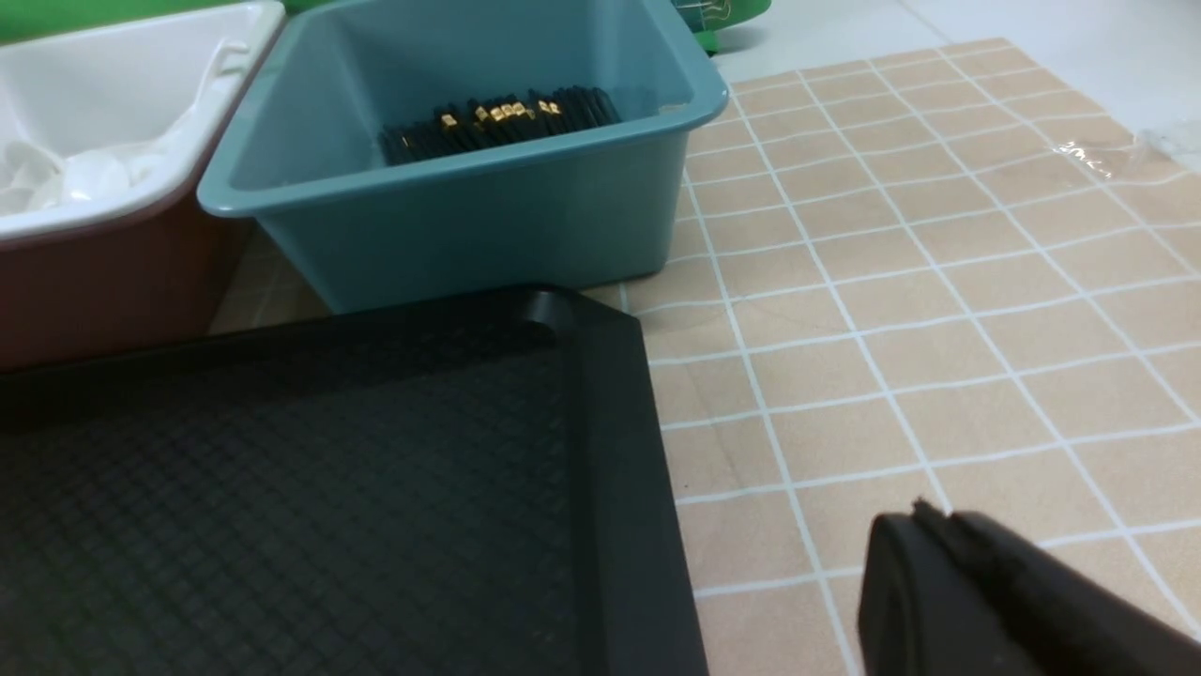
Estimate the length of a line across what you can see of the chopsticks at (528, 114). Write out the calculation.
Real size ≈ 17.0 cm
Edges: (380, 143), (610, 99)
Size in pixels = sqrt((610 - 380)^2 + (143 - 99)^2) = 234 px
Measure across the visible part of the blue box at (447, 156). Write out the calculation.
Real size ≈ 21.7 cm
Edges: (217, 156), (684, 156)
Size in pixels = 684 - 217 = 467 px
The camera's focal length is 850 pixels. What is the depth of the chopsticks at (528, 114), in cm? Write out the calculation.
Depth = focal length * real size / size in pixels = 850 * 17.0 / 234 = 61.8 cm
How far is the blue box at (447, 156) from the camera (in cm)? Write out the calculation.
Depth = focal length * real size / size in pixels = 850 * 21.7 / 467 = 39.5 cm
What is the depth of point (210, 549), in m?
0.320
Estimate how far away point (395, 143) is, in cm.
61.1
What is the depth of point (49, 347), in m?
0.419
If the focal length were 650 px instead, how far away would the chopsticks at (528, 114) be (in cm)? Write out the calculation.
Depth = focal length * real size / size in pixels = 650 * 17.0 / 234 = 47.2 cm
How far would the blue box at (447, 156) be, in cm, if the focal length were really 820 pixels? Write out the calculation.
Depth = focal length * real size / size in pixels = 820 * 21.7 / 467 = 38.1 cm
